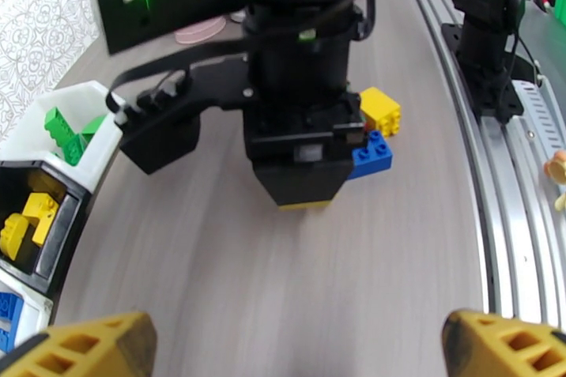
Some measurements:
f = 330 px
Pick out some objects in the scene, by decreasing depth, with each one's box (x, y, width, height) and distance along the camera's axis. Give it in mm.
green toy brick: [81, 115, 25, 27]; 346 mm
green toy brick: [62, 134, 26, 32]; 341 mm
green toy brick: [44, 107, 31, 41]; 334 mm
yellow toy brick: [22, 193, 36, 34]; 286 mm
yellow toy brick: [32, 209, 24, 38]; 258 mm

